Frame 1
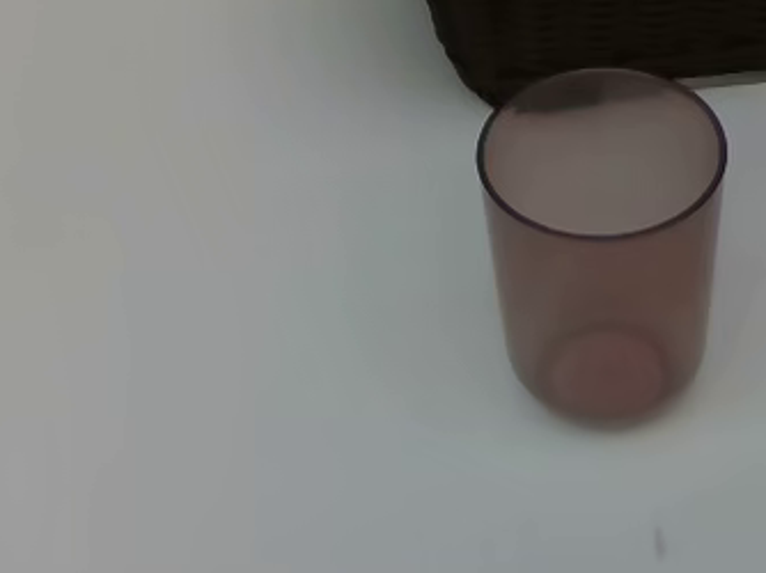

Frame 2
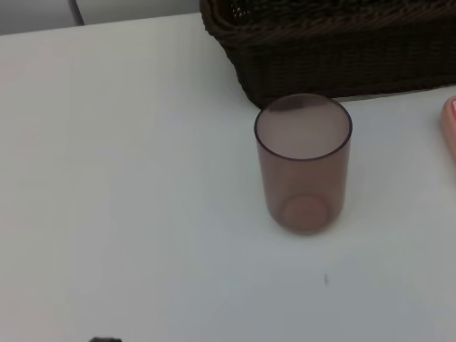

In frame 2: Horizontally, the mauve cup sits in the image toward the right.
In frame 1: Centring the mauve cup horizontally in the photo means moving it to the left.
